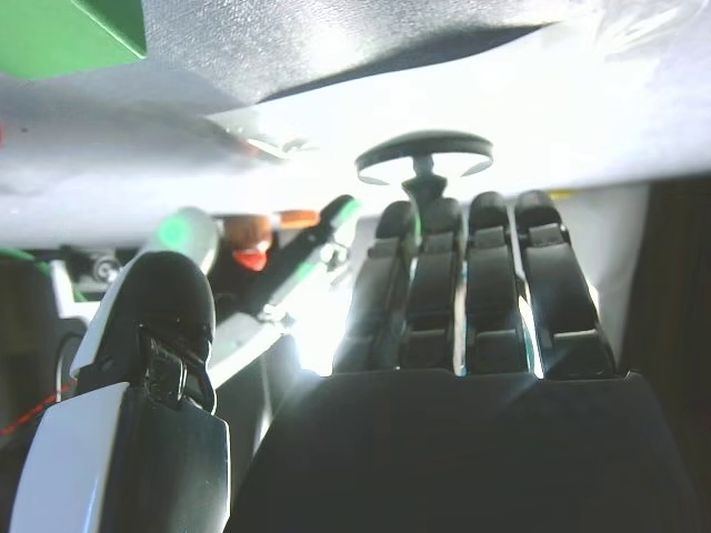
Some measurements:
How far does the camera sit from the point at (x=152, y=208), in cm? roughly 33.2 centimetres
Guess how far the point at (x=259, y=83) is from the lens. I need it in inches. roughly 5.0 inches
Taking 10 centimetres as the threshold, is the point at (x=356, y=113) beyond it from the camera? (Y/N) Y
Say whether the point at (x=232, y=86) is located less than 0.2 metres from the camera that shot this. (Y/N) Y
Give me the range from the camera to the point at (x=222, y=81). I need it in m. roughly 0.123 metres
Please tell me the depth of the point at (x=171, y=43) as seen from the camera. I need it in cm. roughly 10.0 centimetres
